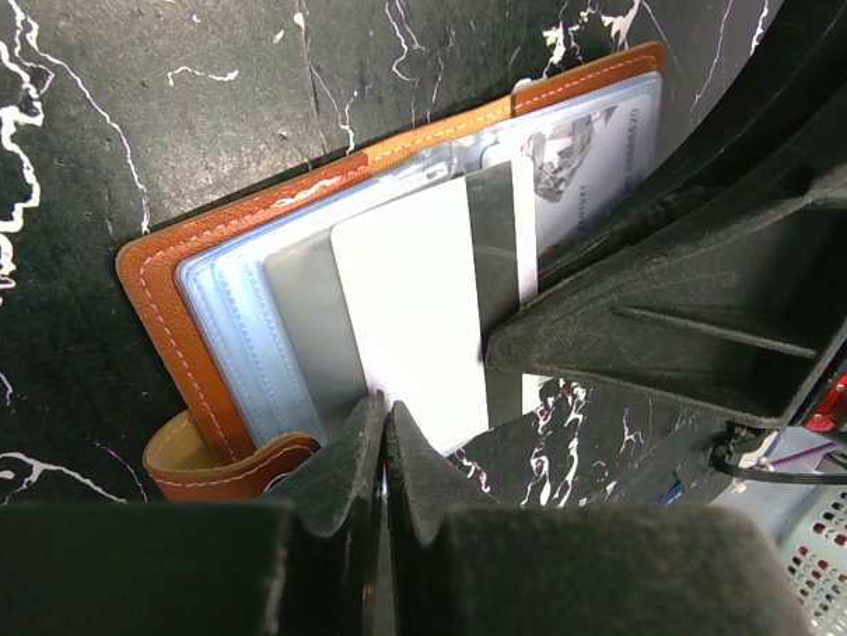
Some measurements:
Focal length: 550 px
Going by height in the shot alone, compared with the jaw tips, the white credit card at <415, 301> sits higher.
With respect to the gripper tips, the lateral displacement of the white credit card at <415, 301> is 0.008 m right.
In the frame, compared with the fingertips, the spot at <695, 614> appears lower.
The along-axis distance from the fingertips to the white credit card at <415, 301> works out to 0.014 m.
